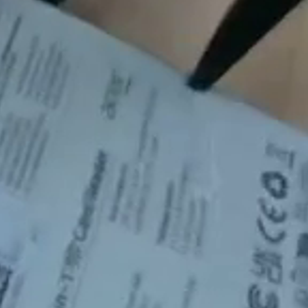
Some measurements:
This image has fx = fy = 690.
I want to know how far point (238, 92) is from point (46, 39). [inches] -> 2.1 inches
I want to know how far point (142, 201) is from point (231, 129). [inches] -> 1.2 inches
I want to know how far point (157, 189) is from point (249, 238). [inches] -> 0.9 inches
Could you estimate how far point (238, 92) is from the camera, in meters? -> 0.180 meters
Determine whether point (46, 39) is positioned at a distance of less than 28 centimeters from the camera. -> Yes
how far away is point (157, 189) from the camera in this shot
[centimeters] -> 14.8 centimeters
